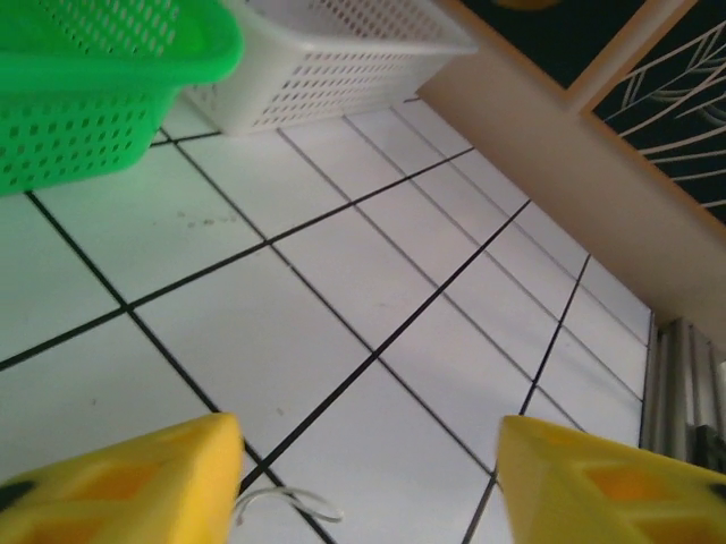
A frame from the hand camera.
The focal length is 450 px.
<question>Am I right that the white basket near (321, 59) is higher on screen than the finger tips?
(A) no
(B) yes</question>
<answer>B</answer>
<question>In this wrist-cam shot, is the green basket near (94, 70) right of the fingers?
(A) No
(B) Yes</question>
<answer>A</answer>
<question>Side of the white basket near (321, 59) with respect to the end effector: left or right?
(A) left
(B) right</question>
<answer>A</answer>
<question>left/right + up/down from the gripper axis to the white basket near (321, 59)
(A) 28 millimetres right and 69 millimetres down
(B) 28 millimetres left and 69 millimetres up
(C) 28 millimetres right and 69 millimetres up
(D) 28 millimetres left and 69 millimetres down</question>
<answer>B</answer>
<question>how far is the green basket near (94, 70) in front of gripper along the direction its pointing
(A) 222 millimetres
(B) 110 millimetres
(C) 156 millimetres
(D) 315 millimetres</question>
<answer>B</answer>
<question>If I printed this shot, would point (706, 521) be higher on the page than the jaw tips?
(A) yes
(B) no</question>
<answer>B</answer>
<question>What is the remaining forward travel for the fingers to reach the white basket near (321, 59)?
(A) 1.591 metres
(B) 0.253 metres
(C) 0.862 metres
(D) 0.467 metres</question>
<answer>B</answer>
